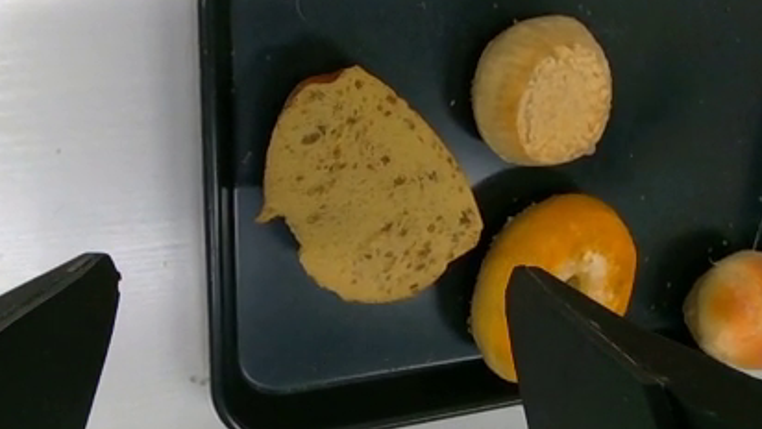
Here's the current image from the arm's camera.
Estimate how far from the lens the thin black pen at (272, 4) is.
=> No thin black pen in view.
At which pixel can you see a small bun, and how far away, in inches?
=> (540, 87), 12 inches
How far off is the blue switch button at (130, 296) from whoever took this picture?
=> Blue switch button not visible.
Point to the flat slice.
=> (368, 189)
